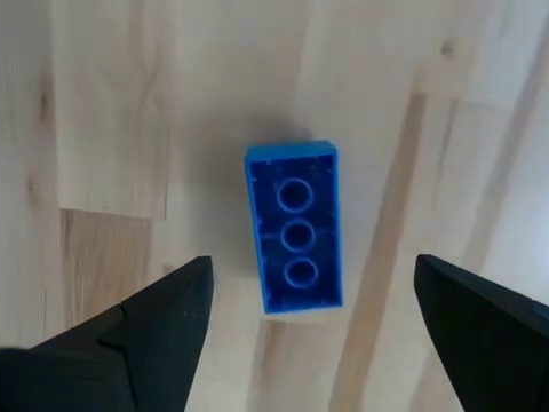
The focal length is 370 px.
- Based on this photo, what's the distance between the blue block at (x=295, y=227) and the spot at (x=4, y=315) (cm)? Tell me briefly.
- 14.3 centimetres
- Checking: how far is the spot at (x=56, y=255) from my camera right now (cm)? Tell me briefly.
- Roughly 16.3 centimetres from the viewpoint.
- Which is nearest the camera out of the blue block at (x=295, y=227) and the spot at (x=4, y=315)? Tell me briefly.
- The blue block at (x=295, y=227) is the nearer one.
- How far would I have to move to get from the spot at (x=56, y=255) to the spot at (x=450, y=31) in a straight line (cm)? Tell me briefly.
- Best guess: 18.4 centimetres.
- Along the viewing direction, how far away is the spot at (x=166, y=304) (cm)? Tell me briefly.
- Looks like 7.5 centimetres.
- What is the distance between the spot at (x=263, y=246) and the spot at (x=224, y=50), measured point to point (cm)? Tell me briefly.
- 7.4 centimetres or so.
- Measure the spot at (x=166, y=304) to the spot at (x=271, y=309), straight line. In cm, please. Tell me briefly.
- Close to 7.8 centimetres.
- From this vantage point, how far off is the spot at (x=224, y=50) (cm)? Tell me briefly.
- Somewhere near 13.6 centimetres.
